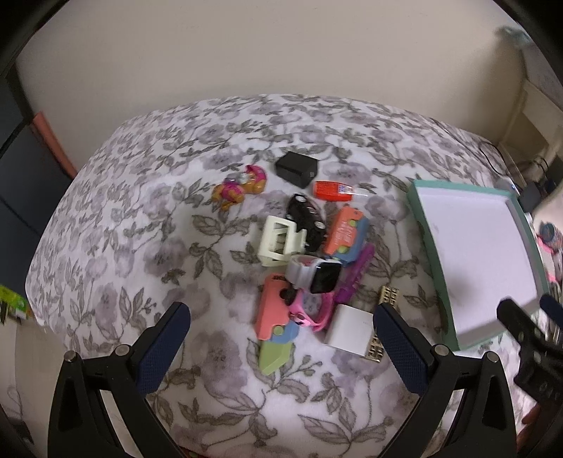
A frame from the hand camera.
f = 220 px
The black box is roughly 60 millimetres across.
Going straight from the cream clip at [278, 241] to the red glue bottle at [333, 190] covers 104 millimetres.
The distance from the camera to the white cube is 184 millimetres.
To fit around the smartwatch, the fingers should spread 33 millimetres.
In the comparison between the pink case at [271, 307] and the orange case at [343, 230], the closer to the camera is the pink case.
